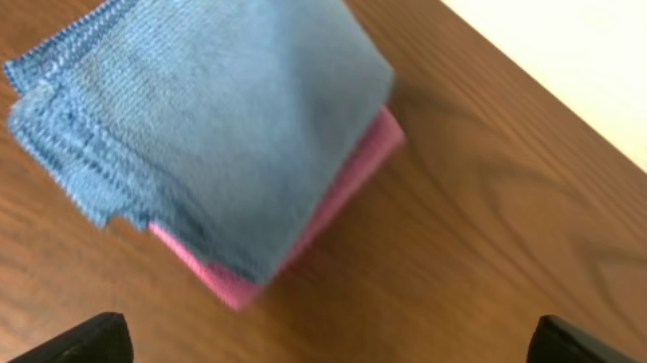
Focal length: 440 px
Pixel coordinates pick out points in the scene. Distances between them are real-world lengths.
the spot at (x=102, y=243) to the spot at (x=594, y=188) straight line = 359 mm.
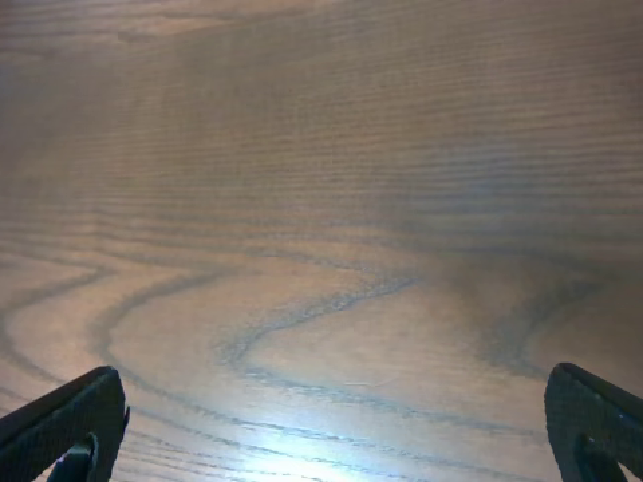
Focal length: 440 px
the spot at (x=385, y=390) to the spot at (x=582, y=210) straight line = 125 mm.
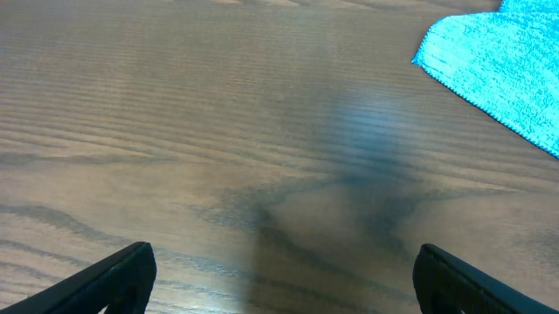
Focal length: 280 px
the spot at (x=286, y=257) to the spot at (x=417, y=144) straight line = 130 mm.
